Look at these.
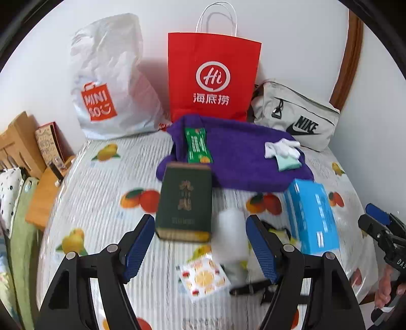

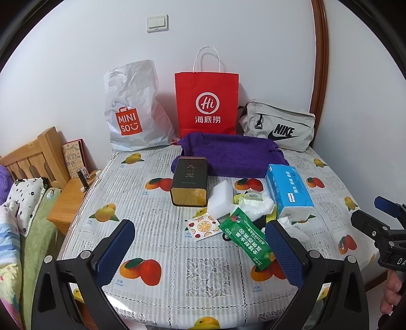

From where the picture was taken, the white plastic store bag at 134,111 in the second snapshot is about 438 millimeters away.
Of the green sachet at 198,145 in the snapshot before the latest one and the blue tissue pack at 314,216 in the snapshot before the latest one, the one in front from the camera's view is the blue tissue pack.
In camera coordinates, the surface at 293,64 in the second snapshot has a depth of 513 millimeters.
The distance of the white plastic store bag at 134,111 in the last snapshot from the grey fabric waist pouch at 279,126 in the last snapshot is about 539 millimeters.
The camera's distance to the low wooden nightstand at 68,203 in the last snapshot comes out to 564 millimeters.
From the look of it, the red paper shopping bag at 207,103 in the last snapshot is 525 millimeters from the camera.
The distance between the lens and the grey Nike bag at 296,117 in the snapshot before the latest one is 389 millimeters.
